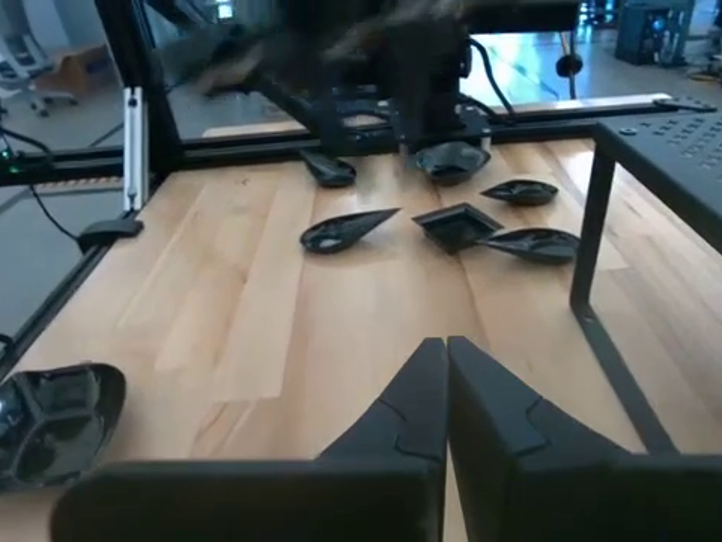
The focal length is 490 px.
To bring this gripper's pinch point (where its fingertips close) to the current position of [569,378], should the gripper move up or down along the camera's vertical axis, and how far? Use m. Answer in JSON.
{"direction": "down", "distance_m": 0.048}

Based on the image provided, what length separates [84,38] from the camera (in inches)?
175.10

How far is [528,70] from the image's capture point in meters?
3.311

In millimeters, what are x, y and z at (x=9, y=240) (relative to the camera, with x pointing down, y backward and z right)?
(-146, -2439, -1656)

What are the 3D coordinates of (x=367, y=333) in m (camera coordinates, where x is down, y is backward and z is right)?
(0.045, -0.350, 0.006)

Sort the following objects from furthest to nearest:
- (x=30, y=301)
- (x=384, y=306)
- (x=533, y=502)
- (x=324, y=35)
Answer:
(x=30, y=301) → (x=384, y=306) → (x=324, y=35) → (x=533, y=502)

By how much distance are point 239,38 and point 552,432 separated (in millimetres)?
235

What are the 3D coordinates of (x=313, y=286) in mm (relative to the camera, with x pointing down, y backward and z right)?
(13, -406, -38)

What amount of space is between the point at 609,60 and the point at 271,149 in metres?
4.490

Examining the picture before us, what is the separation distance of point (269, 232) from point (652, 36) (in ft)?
14.913

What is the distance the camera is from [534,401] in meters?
0.072

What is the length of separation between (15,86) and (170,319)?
16.095 feet

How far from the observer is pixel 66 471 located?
0.263 metres

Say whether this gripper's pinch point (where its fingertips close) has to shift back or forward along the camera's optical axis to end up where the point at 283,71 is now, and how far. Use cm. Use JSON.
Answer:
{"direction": "forward", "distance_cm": 13.3}

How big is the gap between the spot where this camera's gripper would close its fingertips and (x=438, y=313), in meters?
0.255

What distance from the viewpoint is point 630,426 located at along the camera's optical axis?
260 millimetres

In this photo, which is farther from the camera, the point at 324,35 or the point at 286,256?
the point at 286,256

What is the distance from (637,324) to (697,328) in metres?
0.039

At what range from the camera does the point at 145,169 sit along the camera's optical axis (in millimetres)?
589

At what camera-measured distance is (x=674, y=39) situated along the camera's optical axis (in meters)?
3.642

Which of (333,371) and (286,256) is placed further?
(286,256)

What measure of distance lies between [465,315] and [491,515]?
0.955ft

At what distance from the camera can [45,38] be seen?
4288 mm

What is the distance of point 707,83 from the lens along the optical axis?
11.096ft

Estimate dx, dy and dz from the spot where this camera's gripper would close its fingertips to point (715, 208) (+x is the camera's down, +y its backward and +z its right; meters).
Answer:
(-0.044, -0.074, 0.121)

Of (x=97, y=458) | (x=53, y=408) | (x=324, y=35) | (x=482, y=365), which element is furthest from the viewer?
(x=53, y=408)

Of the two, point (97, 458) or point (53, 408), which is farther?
point (53, 408)
